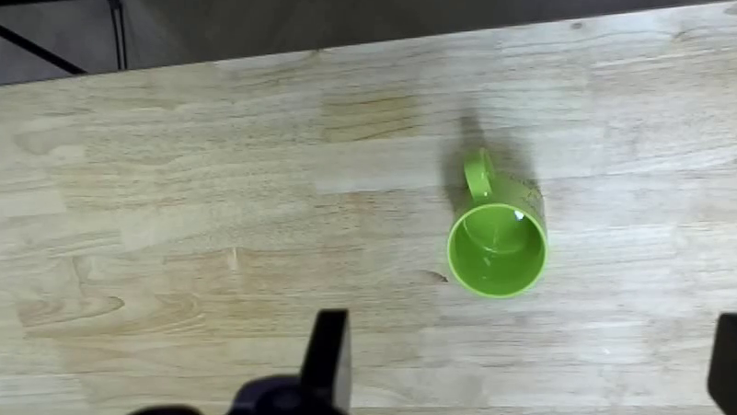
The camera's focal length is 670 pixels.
- Depth estimate for the spot at <255, 280>, please.
- Roughly 732 millimeters.
- Depth estimate for the light-wood tabletop at pixel <184, 225>, please.
- Roughly 728 millimeters.
- Depth estimate for the spot at <609, 314>, please.
- Roughly 656 millimeters.
- Depth estimate for the lime-green handled mug at pixel <498, 238>, please.
- Roughly 645 millimeters.
- Depth estimate for the spot at <588, 247>, please.
- Roughly 639 millimeters.
- Depth estimate for the spot at <11, 136>, please.
- Roughly 740 millimeters.
